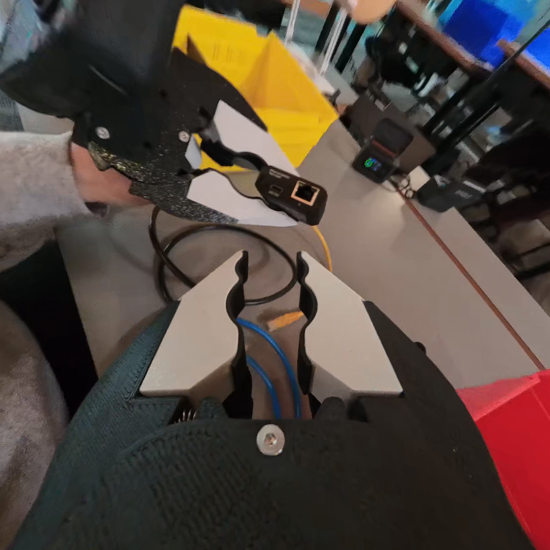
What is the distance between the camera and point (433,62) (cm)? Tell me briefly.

139.5 cm.

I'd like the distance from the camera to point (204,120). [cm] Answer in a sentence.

The depth is 15.7 cm.

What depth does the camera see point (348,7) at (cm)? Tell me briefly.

Approximately 47.5 cm.

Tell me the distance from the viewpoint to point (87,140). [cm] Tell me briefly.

Maybe 12.5 cm.

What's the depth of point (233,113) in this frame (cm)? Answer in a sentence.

It's about 16.2 cm away.

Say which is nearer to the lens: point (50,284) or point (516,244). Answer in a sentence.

The nearer one is point (50,284).

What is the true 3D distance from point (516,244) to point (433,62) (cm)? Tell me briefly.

About 189.3 cm.

